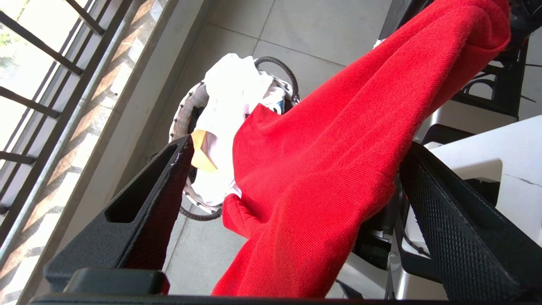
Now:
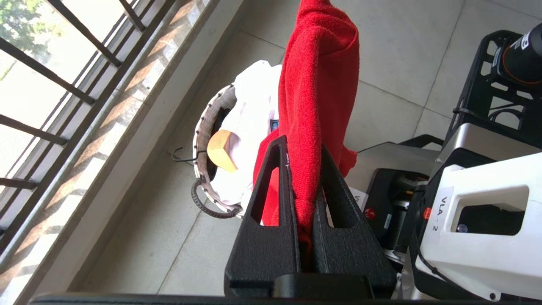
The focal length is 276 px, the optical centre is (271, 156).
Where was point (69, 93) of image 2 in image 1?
[31, 109]
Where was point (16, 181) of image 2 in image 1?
out of view
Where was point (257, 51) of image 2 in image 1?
[227, 43]
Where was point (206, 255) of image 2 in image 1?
[199, 257]
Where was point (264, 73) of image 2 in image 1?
[236, 66]
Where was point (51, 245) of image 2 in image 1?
[33, 268]
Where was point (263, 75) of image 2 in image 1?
[234, 68]
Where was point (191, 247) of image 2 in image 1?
[183, 250]
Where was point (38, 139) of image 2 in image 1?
[3, 161]
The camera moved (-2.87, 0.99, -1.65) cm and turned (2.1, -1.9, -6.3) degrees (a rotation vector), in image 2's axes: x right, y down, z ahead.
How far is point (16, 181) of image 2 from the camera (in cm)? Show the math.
In image 1: out of view, so can't triangulate
Depth ≈ 65.2 cm
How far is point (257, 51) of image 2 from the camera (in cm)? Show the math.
In image 1: (227, 43)
Lens distortion: small
With the camera's turn undone = (227, 43) rotated by (-2.1, 1.9, 6.3) degrees = (249, 51)
Disparity in x = 249 - 257 = -8 px, too small to triangulate
Depth ≈ 116.0 cm
